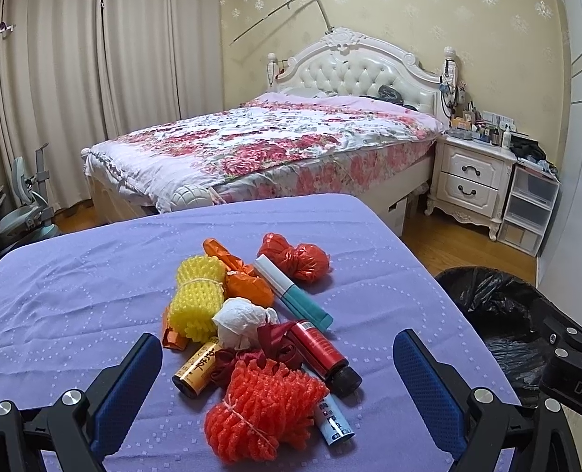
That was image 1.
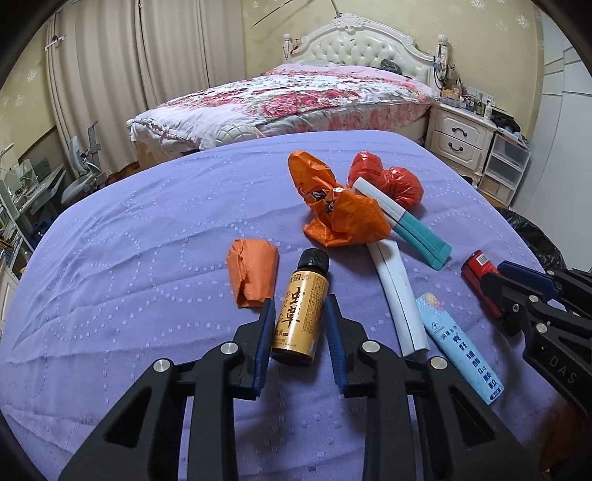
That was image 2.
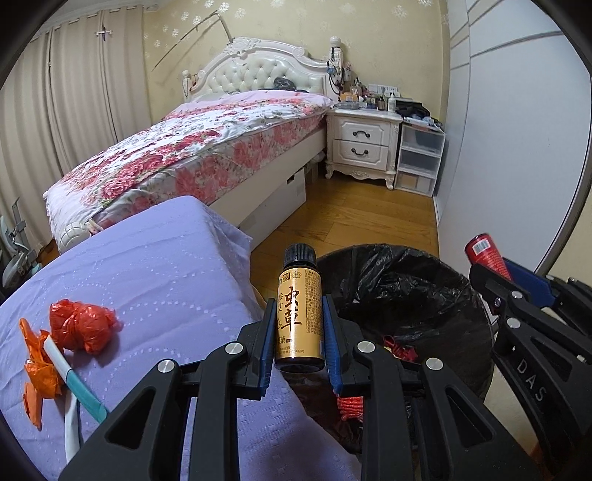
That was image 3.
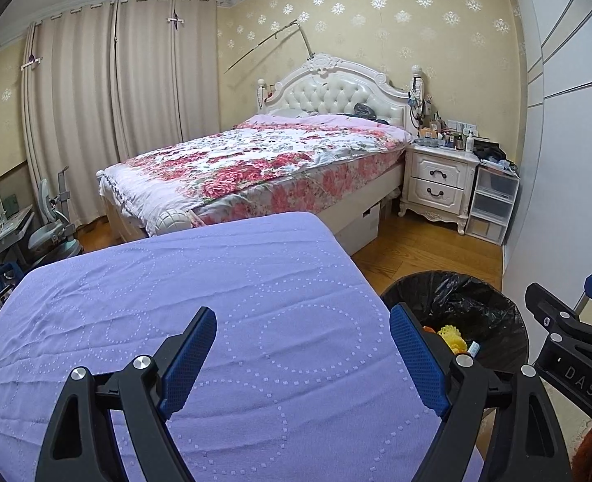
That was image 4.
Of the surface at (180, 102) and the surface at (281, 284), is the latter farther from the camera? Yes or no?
no
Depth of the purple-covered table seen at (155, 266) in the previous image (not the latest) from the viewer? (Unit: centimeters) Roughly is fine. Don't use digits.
twenty centimetres
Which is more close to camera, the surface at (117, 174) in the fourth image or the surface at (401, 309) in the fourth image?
the surface at (401, 309) in the fourth image
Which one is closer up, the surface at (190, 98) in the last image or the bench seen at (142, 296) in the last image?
the bench seen at (142, 296) in the last image
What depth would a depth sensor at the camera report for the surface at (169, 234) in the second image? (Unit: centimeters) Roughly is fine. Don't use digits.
nineteen centimetres
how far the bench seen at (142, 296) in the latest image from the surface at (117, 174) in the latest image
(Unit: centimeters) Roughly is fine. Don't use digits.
one hundred eleven centimetres
